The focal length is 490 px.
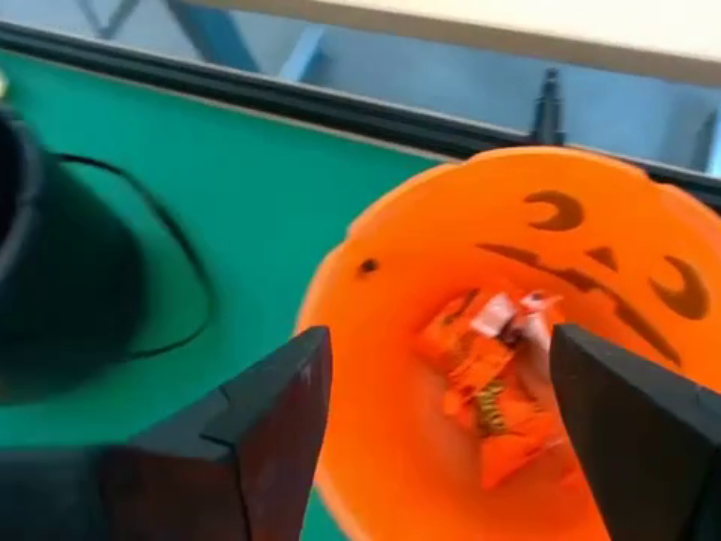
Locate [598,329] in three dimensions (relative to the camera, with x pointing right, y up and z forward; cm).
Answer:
(14.0, -3.5, 27.5)

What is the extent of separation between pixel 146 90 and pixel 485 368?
15.17 inches

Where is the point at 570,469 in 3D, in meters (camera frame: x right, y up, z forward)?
(0.115, -0.109, 0.259)

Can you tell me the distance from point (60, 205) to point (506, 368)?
10.28 inches

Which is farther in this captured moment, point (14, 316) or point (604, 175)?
point (14, 316)

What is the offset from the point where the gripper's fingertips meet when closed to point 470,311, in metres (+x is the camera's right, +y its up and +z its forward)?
(0.049, -0.007, 0.185)

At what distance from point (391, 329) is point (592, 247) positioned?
0.12 m

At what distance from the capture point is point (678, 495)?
6.3 centimetres

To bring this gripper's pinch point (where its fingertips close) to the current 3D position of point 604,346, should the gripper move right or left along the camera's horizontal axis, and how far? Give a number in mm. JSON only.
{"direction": "right", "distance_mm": 28}

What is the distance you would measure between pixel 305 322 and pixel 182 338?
189 millimetres

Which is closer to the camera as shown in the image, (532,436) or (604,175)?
(604,175)

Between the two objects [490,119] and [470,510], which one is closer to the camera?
[470,510]

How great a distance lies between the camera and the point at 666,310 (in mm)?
219

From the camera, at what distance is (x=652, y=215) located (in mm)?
204

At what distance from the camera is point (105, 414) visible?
1.120ft

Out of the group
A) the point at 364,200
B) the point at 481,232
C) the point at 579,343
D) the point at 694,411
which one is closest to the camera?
the point at 694,411

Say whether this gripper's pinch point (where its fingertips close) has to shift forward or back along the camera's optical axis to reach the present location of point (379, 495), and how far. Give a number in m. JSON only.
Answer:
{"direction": "forward", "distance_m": 0.081}

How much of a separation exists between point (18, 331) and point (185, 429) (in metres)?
0.24

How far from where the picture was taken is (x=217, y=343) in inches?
13.57

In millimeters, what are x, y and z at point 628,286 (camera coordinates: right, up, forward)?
(137, -8, 239)

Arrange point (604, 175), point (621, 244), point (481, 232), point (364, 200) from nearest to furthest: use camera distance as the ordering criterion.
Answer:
point (604, 175)
point (621, 244)
point (481, 232)
point (364, 200)

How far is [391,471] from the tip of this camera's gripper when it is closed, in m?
0.13

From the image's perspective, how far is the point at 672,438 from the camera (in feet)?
0.21

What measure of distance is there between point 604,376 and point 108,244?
0.31 metres

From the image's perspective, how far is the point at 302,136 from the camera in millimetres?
397

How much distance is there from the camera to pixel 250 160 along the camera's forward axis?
0.40 m

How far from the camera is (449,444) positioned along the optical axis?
280mm
